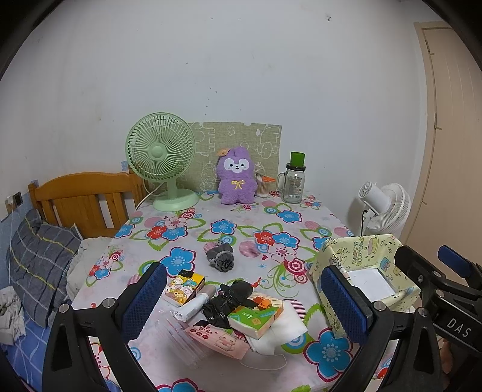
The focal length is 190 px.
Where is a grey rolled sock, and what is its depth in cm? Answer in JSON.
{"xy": [221, 257], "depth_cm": 35.6}
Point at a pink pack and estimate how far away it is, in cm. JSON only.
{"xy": [217, 336], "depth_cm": 22.4}
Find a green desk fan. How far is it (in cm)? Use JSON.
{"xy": [162, 159], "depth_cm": 48.2}
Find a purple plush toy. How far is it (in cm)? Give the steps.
Location: (236, 176)
Endpoints: (218, 178), (255, 174)
Size in the image = sqrt((255 - 218)**2 + (178 - 174)**2) = 37 px
Physical size ~ 13.5 cm
Distance = focal length * physical size / size in the image = 190 * 13.5 / 37 = 69.3 cm
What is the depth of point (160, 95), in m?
0.576
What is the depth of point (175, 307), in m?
0.277
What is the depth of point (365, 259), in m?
0.328
